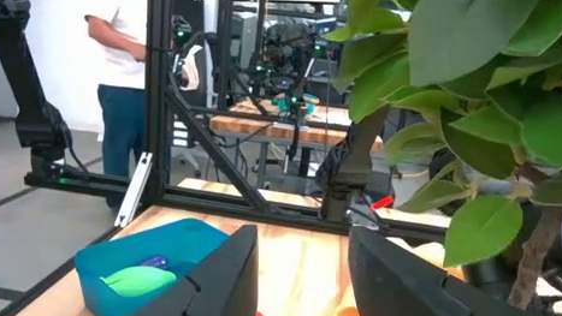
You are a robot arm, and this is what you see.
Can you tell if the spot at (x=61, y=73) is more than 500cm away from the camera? nope
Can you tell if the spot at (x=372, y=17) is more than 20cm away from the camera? nope
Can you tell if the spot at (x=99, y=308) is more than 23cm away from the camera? yep
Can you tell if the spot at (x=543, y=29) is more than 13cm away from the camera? nope
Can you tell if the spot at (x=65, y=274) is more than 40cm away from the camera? yep
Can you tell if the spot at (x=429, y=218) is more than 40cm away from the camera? yep
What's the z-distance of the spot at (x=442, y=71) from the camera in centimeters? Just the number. 9.2
